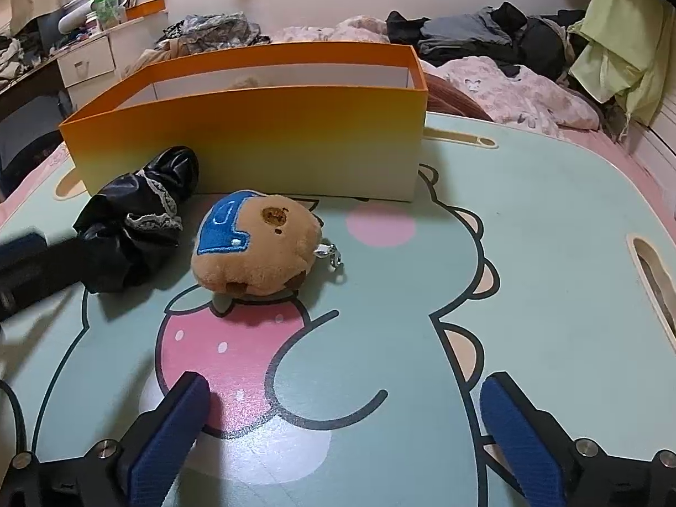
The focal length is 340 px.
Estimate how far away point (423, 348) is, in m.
0.127
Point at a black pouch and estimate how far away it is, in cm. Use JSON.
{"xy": [131, 224], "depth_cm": 13.2}
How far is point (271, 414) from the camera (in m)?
0.110
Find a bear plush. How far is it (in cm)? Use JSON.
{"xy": [257, 241], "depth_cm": 12.5}
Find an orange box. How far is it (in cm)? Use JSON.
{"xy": [291, 119], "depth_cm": 15.4}
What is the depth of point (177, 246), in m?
0.166
